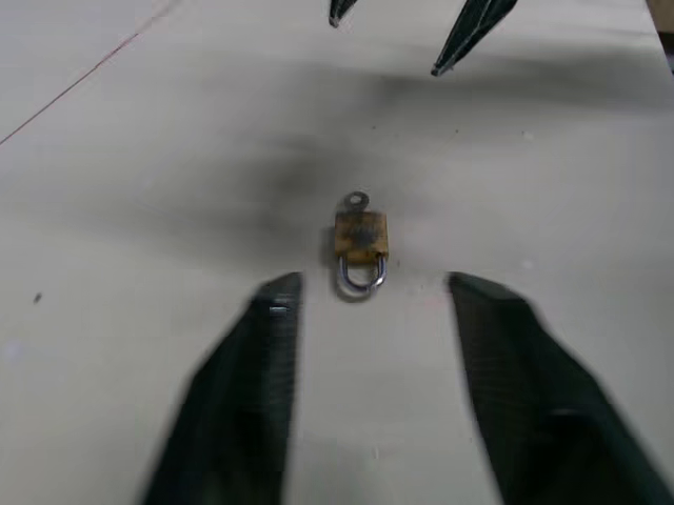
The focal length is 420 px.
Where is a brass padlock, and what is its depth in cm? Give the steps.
Pixel: (361, 234)
Endpoints: (335, 242), (387, 242)
Size in pixels = 387 - 335 = 52 px
Real size: about 2.2 cm
Distance from the camera = focal length * real size / size in pixels = 420 * 2.2 / 52 = 17.8 cm
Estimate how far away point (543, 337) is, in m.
0.070
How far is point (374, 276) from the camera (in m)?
0.177
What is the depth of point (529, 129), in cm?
23.9
